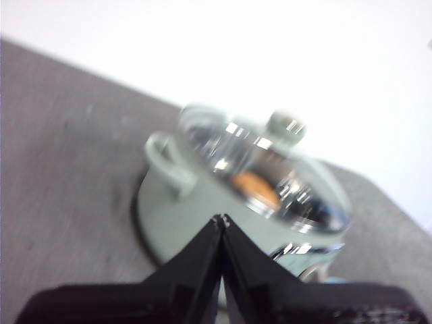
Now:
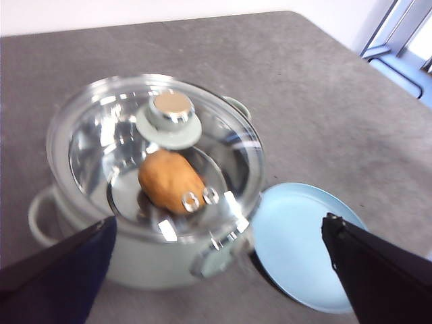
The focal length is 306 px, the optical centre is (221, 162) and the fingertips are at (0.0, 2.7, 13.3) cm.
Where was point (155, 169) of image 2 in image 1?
[246, 179]
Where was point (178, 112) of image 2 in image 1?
[295, 121]
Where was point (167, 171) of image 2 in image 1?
[255, 185]
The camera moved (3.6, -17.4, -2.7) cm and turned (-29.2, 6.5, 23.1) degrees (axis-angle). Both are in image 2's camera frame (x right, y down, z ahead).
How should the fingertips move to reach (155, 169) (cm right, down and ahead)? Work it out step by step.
Match in image 1: (246, 179)
Lens distortion: small
Corrected for the turn = (246, 179) rotated by (29.2, -6.5, -23.1) degrees = (183, 12)
Disparity in y = 12 − 169 = -157 px
Pixels from centre = 12 − 162 = -150 px
Depth = (focal length × move down − pixels from centre × move ahead) / disparity = (306 × (-17.4) − (-150) × (-2.7)) / (-157) = (-5324.4 − 405) / (-157) = -5729.4 / (-157) = 36.5 cm
Right of the camera = (x − centre x) × depth / focal length = (155 − 221) × 36.5 / 306 = -7.9 cm
Down from the camera = (y − centre y) × depth / focal length = (169 − 162) × 36.5 / 306 = 0.8 cm
Offset = (right, down, depth) − fingertips = (-7.9, 0.8, 36.5) − (0.0, 2.7, 13.3) = (-7.9, -1.9, 23.2) cm
Between the fingers? no
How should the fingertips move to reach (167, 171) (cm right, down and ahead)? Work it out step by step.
Match in image 1: (255, 185)
Lens distortion: small
Corrected for the turn = (255, 185) rotated by (29.2, -6.5, -23.1) degrees = (195, 15)
Disparity in y = 15 − 171 = -156 px
Pixels from centre = 15 − 162 = -147 px
Depth = (focal length × move down − pixels from centre × move ahead) / disparity = (306 × (-17.4) − (-147) × (-2.7)) / (-156) = (-5324.4 − 396.9) / (-156) = -5721.3 / (-156) = 36.7 cm
Right of the camera = (x − centre x) × depth / focal length = (167 − 221) × 36.7 / 306 = -6.5 cm
Down from the camera = (y − centre y) × depth / focal length = (171 − 162) × 36.7 / 306 = 1.1 cm
Offset = (right, down, depth) − fingertips = (-6.5, 1.1, 36.7) − (0.0, 2.7, 13.3) = (-6.5, -1.6, 23.4) cm
Between the fingers? no
